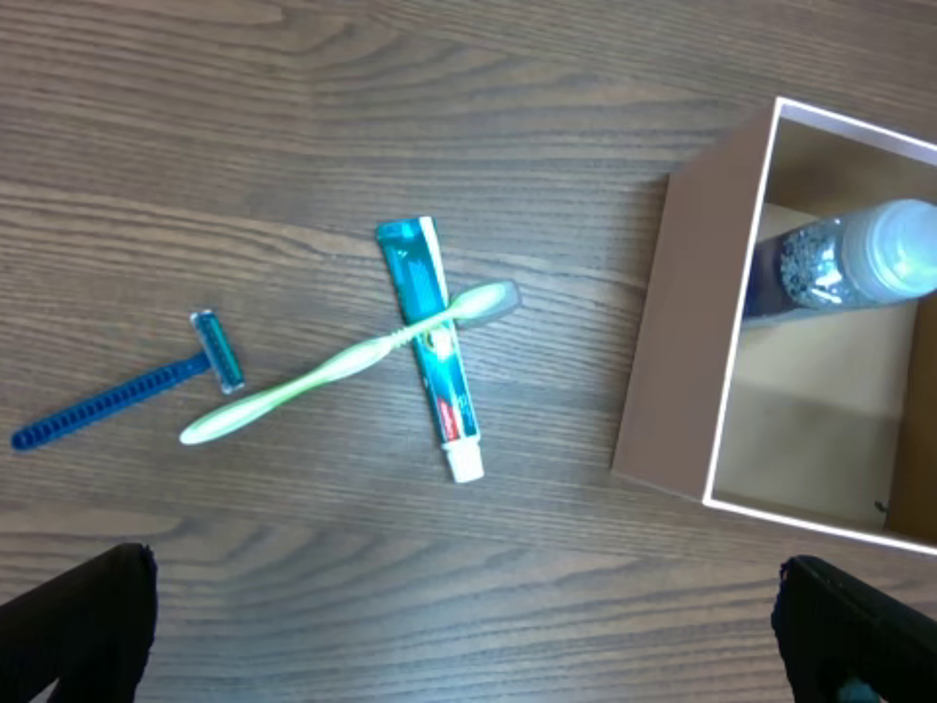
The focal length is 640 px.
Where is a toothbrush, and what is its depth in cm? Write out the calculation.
Pixel: (492, 299)
Edge pixels: (182, 434), (516, 288)
Apparent size = √((516 - 182)² + (434 - 288)²) = 365 px
Physical size ≈ 18.9 cm
Depth = focal length × physical size / apparent size = 640 × 18.9 / 365 = 33.1 cm
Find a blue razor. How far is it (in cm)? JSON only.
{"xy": [63, 422], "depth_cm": 31.4}
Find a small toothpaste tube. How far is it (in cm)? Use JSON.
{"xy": [405, 235], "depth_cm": 35.0}
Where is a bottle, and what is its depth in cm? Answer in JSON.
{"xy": [869, 256], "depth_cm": 25.4}
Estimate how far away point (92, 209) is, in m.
0.330
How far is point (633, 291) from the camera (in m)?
0.375
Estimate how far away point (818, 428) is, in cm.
38.8
